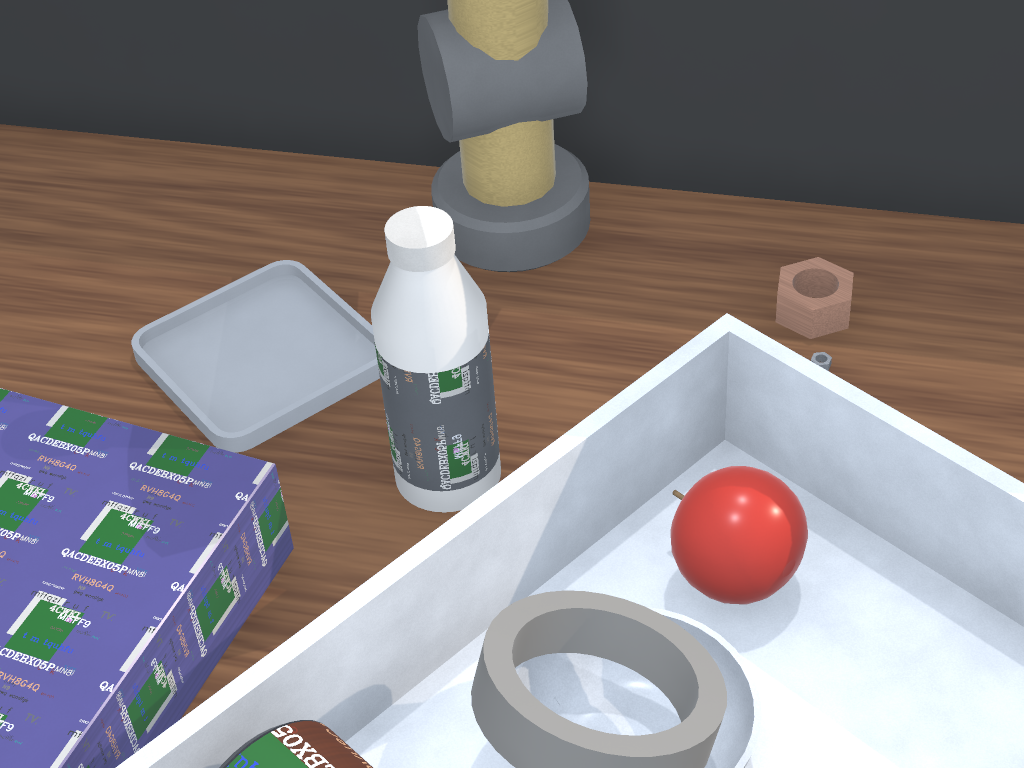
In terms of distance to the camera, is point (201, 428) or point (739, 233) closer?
point (201, 428)

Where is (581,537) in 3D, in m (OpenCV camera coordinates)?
(0.032, 0.071, 0.799)

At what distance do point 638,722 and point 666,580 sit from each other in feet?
0.272

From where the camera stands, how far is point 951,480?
74.5 cm

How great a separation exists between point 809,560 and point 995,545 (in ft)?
0.289

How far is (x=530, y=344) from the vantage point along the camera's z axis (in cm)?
92.0

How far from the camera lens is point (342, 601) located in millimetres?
701

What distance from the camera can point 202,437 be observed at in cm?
88.3

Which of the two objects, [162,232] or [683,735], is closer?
[683,735]

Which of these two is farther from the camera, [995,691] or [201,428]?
[201,428]

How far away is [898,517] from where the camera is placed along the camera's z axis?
0.786 meters

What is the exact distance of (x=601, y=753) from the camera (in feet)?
2.095

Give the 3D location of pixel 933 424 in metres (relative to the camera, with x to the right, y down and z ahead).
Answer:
(0.210, 0.020, 0.860)

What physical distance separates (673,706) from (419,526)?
163 millimetres

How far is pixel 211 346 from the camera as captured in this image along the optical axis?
3.050 ft

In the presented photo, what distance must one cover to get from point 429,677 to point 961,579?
0.797 ft

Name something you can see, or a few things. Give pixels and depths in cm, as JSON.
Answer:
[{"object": "bottle", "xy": [435, 366], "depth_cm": 77.0}, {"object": "tray", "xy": [259, 354], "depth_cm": 92.3}]

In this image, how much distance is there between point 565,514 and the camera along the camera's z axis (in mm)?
779
